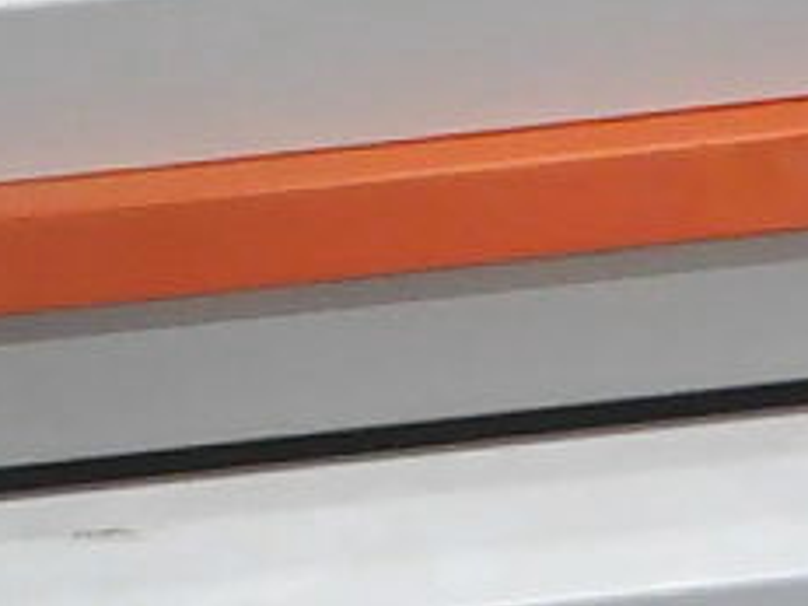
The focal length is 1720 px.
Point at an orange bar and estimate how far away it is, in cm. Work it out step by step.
Pixel: (704, 173)
Edges: (260, 158), (273, 284)
Apparent size = sqrt((273 - 260)^2 + (284 - 158)^2) = 127 px
True size: about 2.7 cm
Distance = focal length * true size / apparent size = 1720 * 2.7 / 127 = 36.6 cm
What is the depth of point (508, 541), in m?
0.356
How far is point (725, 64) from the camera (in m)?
0.362
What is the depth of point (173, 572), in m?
0.354
